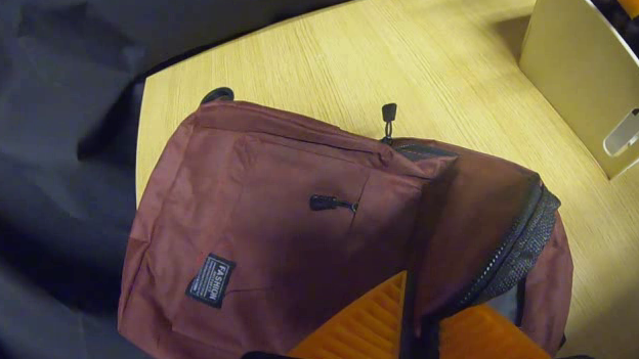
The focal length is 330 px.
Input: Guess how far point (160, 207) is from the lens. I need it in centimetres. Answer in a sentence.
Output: The distance between the lens and point (160, 207) is 26.6 centimetres.
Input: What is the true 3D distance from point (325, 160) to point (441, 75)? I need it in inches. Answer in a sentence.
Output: The straight-line distance between point (325, 160) and point (441, 75) is 8.8 inches.
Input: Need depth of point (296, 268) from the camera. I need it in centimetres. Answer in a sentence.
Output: The distance from the camera to point (296, 268) is 23.8 centimetres.
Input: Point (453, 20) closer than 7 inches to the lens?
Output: nope
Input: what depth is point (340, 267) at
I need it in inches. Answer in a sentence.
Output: The z-distance from the camera to point (340, 267) is 9.3 inches.
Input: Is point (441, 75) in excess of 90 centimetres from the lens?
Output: nope
